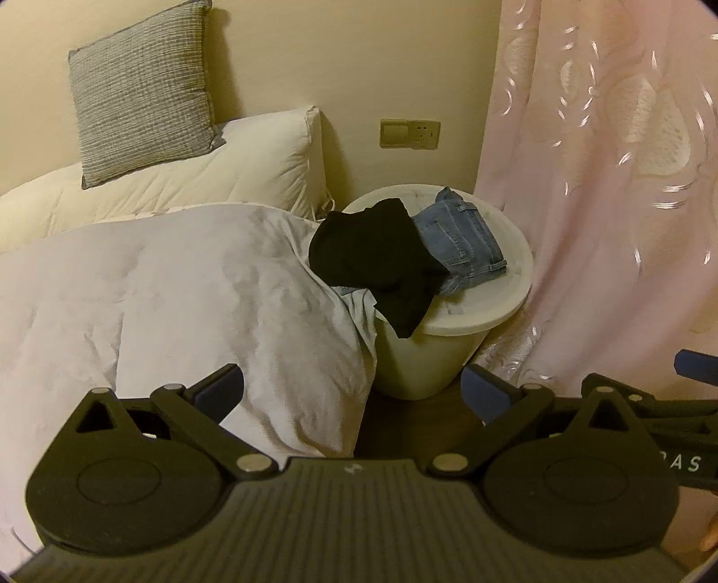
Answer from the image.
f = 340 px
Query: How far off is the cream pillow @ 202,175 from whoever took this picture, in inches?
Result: Depth: 26.1 in.
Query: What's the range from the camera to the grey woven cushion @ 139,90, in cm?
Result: It's roughly 52.1 cm from the lens.
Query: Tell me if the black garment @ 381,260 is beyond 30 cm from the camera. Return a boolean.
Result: True
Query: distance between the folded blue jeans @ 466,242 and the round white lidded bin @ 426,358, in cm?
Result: About 28.8 cm.
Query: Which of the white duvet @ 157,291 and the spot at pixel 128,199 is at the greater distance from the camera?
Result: The spot at pixel 128,199 is the farther one.
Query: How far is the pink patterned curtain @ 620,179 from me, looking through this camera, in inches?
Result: 16.5 in from the camera.
